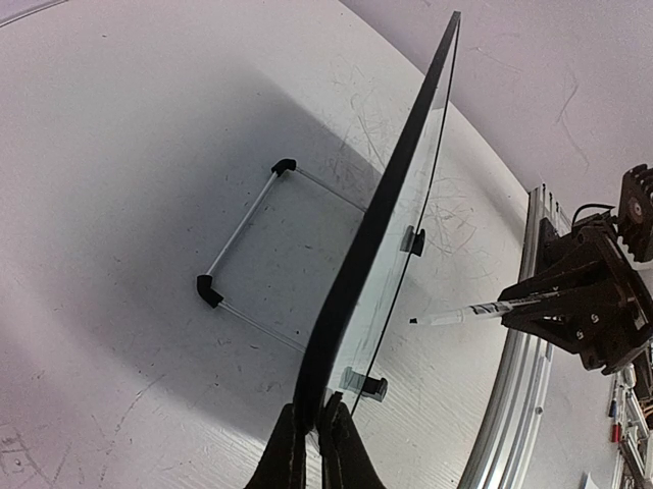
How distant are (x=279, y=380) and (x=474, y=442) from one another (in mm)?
241

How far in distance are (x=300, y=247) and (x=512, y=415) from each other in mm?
325

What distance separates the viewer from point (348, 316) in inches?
2.68

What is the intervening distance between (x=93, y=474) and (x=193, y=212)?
0.695 ft

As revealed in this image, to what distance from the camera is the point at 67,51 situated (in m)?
0.261

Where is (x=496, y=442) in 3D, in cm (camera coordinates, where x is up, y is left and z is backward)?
(-22.9, -20.0, -30.7)

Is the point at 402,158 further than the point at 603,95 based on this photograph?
No

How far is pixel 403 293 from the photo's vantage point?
34.2cm

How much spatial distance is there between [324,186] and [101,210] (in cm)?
21.1

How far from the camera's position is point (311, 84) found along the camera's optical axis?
16.19 inches

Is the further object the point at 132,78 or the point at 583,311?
the point at 132,78

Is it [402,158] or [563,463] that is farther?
[563,463]

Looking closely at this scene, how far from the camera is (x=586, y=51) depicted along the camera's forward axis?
41.6 centimetres

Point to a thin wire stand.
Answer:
(241, 225)

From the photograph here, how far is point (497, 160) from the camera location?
1.977 ft

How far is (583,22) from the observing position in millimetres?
390

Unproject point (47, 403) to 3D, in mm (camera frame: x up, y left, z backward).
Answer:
(-108, 175, -159)

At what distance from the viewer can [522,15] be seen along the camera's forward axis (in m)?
0.447
